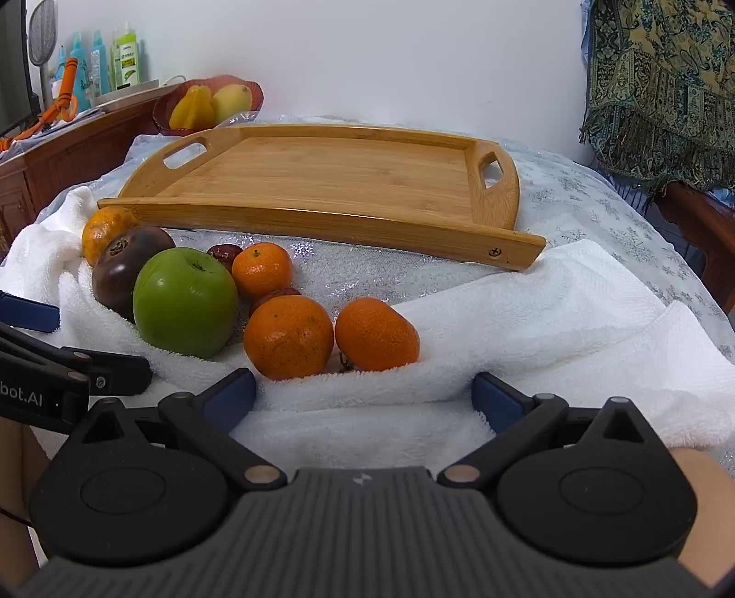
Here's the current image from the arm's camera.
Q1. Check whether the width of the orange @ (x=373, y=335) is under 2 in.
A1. yes

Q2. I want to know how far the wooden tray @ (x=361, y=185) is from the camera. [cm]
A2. 29.0 cm

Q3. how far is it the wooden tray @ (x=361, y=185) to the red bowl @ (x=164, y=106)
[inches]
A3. 20.6 in

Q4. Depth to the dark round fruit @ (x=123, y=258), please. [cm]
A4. 16.6 cm

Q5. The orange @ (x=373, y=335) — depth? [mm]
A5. 144 mm

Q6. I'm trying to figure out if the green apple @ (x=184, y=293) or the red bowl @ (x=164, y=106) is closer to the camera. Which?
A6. the green apple

